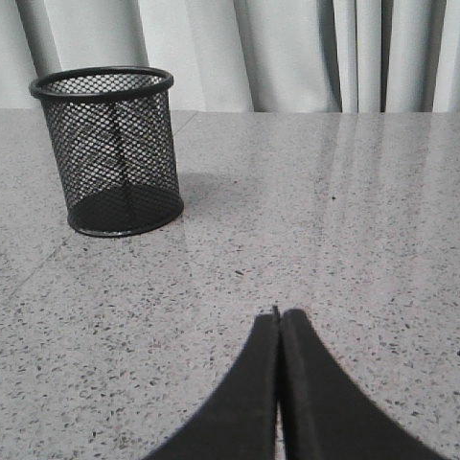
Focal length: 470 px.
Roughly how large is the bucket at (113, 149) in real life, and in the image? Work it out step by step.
Actual size ≈ 12.8 cm
Opposite edges: (100, 67), (113, 236)
Size in pixels = sqrt((113 - 100)^2 + (236 - 67)^2) = 169 px
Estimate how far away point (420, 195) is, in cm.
36.8
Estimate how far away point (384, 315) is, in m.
0.24
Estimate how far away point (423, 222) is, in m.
0.33
